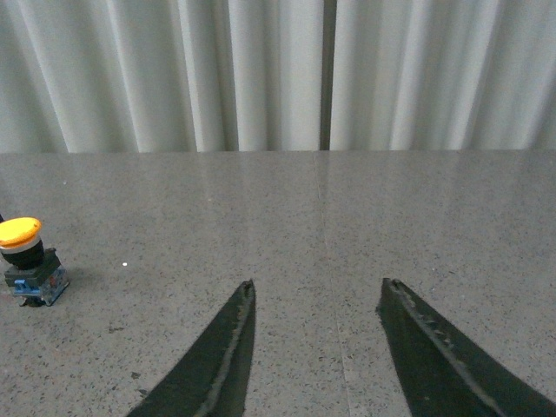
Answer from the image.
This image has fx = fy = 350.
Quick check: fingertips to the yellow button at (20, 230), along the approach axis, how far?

16.5 centimetres from the fingertips.

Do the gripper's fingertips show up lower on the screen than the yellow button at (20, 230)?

Yes.

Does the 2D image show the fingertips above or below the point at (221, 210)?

In the 2D image, the fingertips are below the point at (221, 210).

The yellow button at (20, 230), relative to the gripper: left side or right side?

Left, as far as I can tell.

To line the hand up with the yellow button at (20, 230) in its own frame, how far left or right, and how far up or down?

Move 22.5 centimetres left and 8.7 centimetres down.

